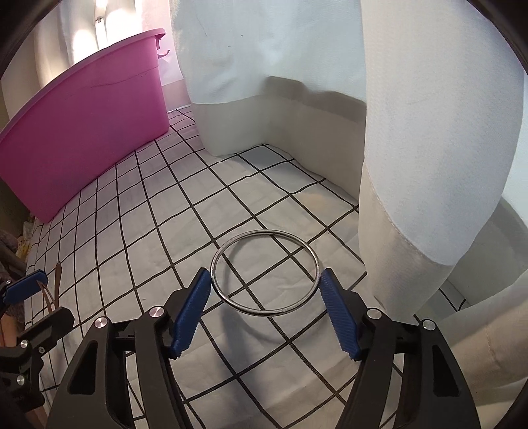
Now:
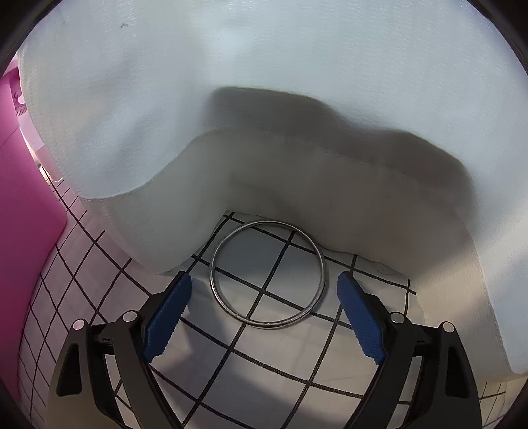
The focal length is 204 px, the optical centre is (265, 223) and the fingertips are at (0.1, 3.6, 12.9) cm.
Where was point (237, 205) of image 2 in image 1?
[270, 140]
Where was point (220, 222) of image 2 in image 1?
[258, 144]
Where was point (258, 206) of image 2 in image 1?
[279, 141]
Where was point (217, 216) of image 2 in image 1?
[257, 141]
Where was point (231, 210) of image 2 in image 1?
[267, 143]
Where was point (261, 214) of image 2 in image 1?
[279, 147]
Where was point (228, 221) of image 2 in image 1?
[263, 146]
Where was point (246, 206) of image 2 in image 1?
[274, 140]
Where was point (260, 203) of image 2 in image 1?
[280, 139]
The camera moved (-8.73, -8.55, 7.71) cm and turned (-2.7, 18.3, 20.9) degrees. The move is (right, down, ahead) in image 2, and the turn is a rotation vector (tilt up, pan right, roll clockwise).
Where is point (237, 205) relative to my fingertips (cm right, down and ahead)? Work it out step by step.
In image 1: (270, 140)
Lens distortion: small
With the camera's turn undone = (270, 140) rotated by (2.7, -18.3, -20.9) degrees = (168, 139)
Parallax in x = 168 - 237 = -69 px
Pixels from centre = 168 - 265 = -97 px
Depth = (focal length * move right - pixels from centre * move ahead) / parallax = (204 * (-8.73) - (-97) * 7.71) / (-69) = (-1780.92 - (-747.87)) / (-69) = -1033.05 / (-69) = 15.0 cm
Right of the camera = (x - centre x) * depth / focal length = (237 - 265) * 15.0 / 204 = -2.1 cm
Down from the camera = (y - centre y) * depth / focal length = (205 - 223) * 15.0 / 204 = -1.3 cm
Offset = (right, down, depth) - fingertips = (-2.1, -1.3, 15.0) - (0.1, 3.6, 12.9) = (-2.2, -4.9, 2.1) cm
If I closed now, would that point be between the fingertips? no
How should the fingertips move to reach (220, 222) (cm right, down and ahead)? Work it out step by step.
In image 1: (258, 144)
Lens distortion: too large to triangulate
Estimated depth ~ 14.3 cm
Right of the camera = (x - centre x) * depth / focal length = (220 - 265) * 14.3 / 204 = -3.2 cm
Down from the camera = (y - centre y) * depth / focal length = (222 - 223) * 14.3 / 204 = -0.1 cm
Offset = (right, down, depth) - fingertips = (-3.2, -0.1, 14.3) - (0.1, 3.6, 12.9) = (-3.3, -3.7, 1.4) cm
If I closed now, would that point be between the fingertips? no
